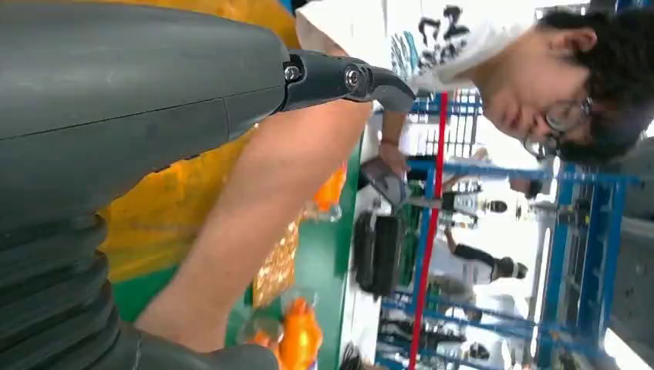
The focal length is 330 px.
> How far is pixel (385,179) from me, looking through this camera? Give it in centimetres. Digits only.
91.5
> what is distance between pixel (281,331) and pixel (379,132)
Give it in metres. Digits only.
0.736
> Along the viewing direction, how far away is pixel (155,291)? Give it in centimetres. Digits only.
30.5
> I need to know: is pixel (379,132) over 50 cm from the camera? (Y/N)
Y
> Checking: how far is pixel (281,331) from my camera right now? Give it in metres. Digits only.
0.444
